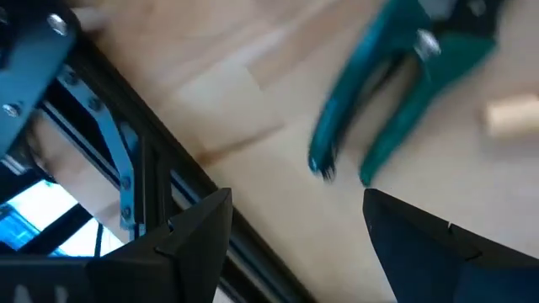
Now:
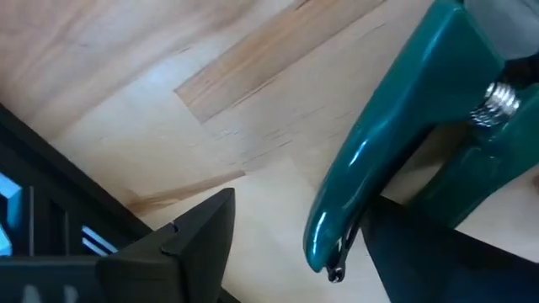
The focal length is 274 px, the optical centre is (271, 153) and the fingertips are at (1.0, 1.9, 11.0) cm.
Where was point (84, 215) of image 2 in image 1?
[171, 164]
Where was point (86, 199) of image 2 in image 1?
[172, 153]
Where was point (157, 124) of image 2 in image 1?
[231, 90]
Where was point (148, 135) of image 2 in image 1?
[224, 99]
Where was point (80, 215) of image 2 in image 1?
[169, 163]
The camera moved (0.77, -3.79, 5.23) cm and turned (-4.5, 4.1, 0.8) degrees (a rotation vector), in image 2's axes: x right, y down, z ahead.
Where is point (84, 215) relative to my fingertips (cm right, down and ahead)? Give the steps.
In image 1: (171, 164)
Lens distortion: small
Without the rotation = (171, 164) rotated by (4.5, -4.1, -0.8) degrees = (148, 144)
Shift in y = 144 - 215 = -71 px
Pixels from centre = 144 - 153 = -9 px
Depth = (focal length · move down - pixels from centre · move ahead) / shift = (274 · (-3.79) - (-9) · 5.23) / (-71) = (-1038.46 - (-47.07)) / (-71) = -991.39 / (-71) = 14.0 cm
Right of the camera = (x - centre x) · depth / focal length = (84 - 271) · 14.0 / 274 = -9.6 cm
Down from the camera = (y - centre y) · depth / focal length = (215 - 153) · 14.0 / 274 = 3.2 cm
Offset = (right, down, depth) - fingertips = (-9.6, 3.2, 14.0) - (1.0, 1.9, 11.0) = (-10.6, 1.3, 3.0) cm
Between the fingers? no
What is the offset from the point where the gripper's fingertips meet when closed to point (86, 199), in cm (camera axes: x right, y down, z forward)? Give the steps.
In image 1: (172, 153)
Lens distortion: small
Without the rotation = (172, 153) rotated by (4.5, -4.1, -0.8) degrees = (149, 133)
Shift in y = 133 - 199 = -66 px
Pixels from centre = 133 - 153 = -20 px
Depth = (focal length · move down - pixels from centre · move ahead) / shift = (274 · (-3.79) - (-20) · 5.23) / (-66) = (-1038.46 - (-104.6)) / (-66) = -933.86 / (-66) = 14.1 cm
Right of the camera = (x - centre x) · depth / focal length = (86 - 271) · 14.1 / 274 = -9.5 cm
Down from the camera = (y - centre y) · depth / focal length = (199 - 153) · 14.1 / 274 = 2.4 cm
Offset = (right, down, depth) - fingertips = (-9.5, 2.4, 14.1) - (1.0, 1.9, 11.0) = (-10.5, 0.5, 3.1) cm
Between the fingers? no
